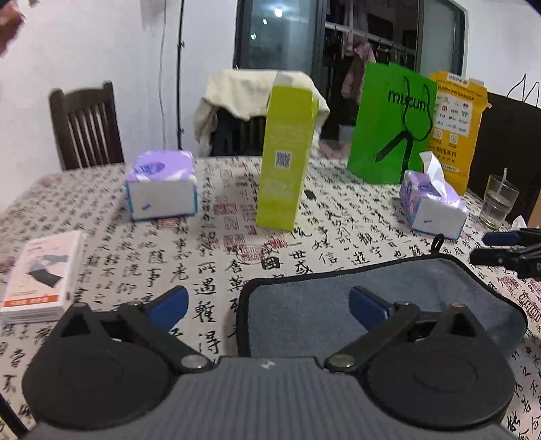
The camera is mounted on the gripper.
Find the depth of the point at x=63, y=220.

316 mm.

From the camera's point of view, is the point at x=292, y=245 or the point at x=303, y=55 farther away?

The point at x=303, y=55.

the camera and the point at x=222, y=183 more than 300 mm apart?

Yes.

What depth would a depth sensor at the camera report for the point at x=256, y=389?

49 mm.

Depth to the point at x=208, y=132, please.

1180 mm.

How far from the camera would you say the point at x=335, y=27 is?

2095 mm.

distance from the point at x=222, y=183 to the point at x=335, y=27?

2808 mm.

